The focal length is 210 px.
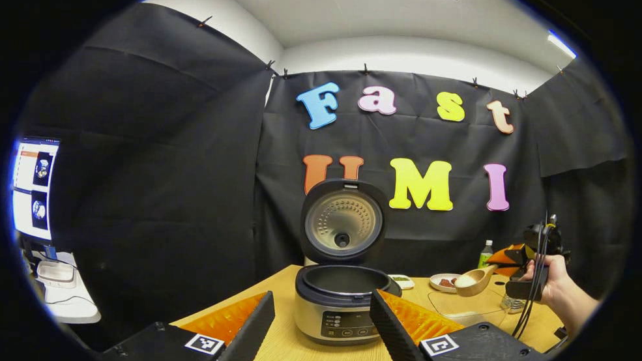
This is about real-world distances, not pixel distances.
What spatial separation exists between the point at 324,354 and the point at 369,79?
140.8cm

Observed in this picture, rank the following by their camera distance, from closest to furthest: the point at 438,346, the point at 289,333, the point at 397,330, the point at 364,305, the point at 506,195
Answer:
1. the point at 438,346
2. the point at 397,330
3. the point at 364,305
4. the point at 289,333
5. the point at 506,195

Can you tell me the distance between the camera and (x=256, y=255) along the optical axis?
1.03 meters

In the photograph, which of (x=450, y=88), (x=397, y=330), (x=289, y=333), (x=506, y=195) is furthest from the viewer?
(x=450, y=88)

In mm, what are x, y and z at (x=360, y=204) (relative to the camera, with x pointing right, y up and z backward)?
(91, -62, -477)

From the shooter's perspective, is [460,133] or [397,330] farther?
[460,133]

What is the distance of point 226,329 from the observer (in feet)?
0.24

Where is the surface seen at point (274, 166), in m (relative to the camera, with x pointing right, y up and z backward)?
(-0.246, 0.088, -1.088)

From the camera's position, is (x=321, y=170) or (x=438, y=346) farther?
(x=321, y=170)

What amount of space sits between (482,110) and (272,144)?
49.19 inches

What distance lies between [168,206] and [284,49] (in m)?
2.25

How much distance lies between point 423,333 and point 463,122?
1.23m

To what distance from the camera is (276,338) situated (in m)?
0.29

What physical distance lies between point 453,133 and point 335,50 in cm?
158.7

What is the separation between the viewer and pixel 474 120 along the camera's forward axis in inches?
35.77

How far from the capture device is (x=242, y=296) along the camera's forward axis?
47.5cm

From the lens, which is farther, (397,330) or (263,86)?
(263,86)

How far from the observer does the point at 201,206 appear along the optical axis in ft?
2.58

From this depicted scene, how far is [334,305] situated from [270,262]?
33.19 inches

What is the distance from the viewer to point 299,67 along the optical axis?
5.931ft

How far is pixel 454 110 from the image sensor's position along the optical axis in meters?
0.95

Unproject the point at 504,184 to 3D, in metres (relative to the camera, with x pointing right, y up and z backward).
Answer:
(0.961, 0.019, -0.783)

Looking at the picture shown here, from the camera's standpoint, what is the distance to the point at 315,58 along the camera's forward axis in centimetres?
178.3
